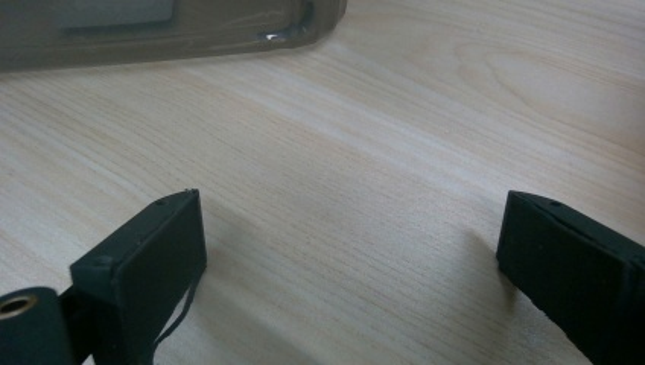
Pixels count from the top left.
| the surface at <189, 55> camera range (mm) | 139 |
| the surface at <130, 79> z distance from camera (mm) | 133 |
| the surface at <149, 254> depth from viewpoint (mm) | 60 |
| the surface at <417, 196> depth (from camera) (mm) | 109 |
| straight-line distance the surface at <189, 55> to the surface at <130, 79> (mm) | 26 |
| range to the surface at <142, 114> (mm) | 125 |
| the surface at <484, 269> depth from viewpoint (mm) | 98 |
